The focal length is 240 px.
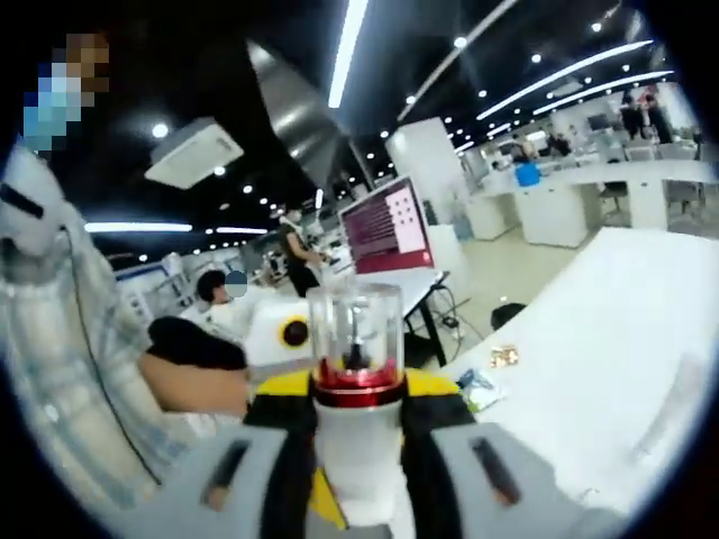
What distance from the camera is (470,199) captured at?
328.1 cm

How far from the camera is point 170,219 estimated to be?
3.412 m

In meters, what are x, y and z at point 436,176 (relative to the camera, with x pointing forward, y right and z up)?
(4.095, 1.457, 1.732)

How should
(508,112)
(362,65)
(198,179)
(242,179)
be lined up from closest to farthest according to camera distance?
(362,65)
(198,179)
(242,179)
(508,112)

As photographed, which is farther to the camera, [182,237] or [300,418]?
[182,237]

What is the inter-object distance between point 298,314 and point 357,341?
10.1 centimetres

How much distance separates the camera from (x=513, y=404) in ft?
0.956

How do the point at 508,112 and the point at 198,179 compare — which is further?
the point at 508,112

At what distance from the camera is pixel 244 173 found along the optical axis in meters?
3.496

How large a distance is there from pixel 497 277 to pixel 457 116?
13.630 ft

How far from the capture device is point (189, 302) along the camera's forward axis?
167.69 inches

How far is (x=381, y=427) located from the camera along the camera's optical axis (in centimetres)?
8.3

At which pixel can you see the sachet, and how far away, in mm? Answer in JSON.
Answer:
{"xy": [481, 390], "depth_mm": 363}

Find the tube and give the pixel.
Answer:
(669, 410)

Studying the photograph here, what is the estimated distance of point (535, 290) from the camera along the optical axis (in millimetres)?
1634

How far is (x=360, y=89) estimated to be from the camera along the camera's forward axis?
101.81 inches

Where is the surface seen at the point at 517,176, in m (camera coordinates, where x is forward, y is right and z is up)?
(2.273, 1.940, 1.120)

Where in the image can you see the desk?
(607, 326)

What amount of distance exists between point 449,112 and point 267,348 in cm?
551.2

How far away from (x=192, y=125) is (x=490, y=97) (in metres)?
5.171
